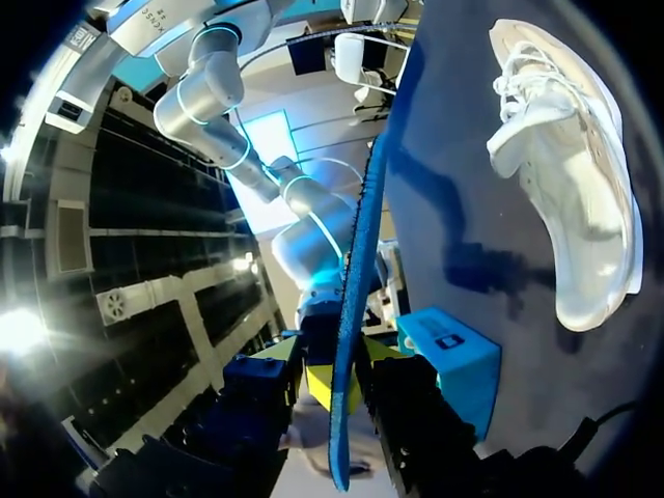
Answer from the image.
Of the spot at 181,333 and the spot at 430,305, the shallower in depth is the spot at 430,305.
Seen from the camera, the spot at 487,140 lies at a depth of twenty-four centimetres.
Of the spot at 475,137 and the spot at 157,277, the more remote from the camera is the spot at 157,277.
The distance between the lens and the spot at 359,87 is one hundred ninety-six centimetres.
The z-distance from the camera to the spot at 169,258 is three hundred thirty-six centimetres.
